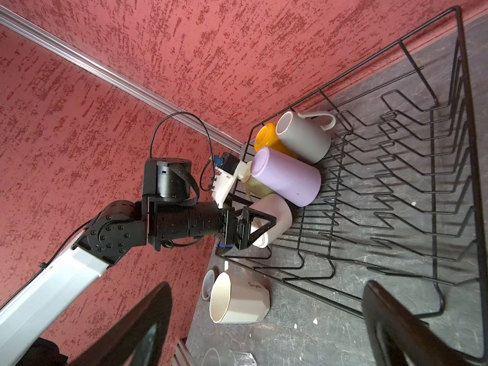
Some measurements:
1. Which of the white faceted mug at pixel (x=237, y=303) and the yellow mug at pixel (x=266, y=138) is closer to the fingertips?
white faceted mug
2. how far left or right do the fingers have to go to be in line with the lilac tumbler at pixel (x=287, y=179)
Use inches.
1.9 to the right
3. Please say if the grey mug at pixel (x=304, y=140) is on the left or right of the tool.
right
